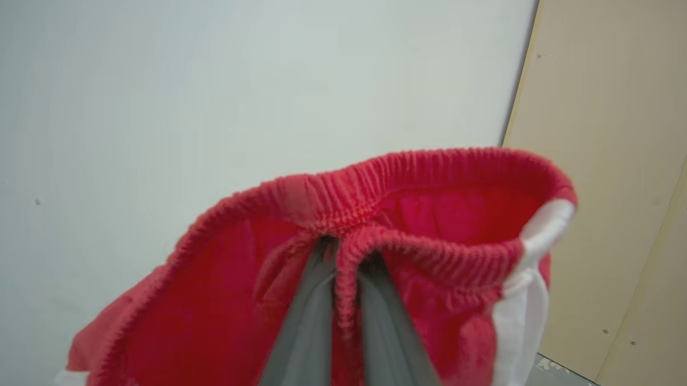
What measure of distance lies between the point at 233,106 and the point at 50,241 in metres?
0.317

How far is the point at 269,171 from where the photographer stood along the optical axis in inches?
20.77

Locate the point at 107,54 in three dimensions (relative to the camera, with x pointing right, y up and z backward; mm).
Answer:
(-313, 183, -346)

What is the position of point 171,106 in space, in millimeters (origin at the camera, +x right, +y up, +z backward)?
(-260, 130, -408)

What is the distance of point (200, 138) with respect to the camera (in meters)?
0.443

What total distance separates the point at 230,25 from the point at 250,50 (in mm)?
46

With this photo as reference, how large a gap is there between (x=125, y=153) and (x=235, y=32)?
0.250m

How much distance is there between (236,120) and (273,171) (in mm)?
113

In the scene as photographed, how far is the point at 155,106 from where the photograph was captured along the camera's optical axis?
395 mm

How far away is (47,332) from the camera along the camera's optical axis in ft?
1.213

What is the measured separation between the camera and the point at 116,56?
35.2cm

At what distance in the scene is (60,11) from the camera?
0.304m

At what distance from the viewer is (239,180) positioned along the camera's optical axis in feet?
1.636

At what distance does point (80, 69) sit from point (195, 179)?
0.205m

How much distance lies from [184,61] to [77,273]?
344mm

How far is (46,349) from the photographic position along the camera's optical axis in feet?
1.225

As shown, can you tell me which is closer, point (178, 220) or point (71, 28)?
point (71, 28)

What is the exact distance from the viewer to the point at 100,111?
356mm

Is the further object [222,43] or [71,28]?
[222,43]

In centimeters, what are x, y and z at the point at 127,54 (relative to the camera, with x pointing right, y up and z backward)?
(-29.6, 19.0, -35.9)
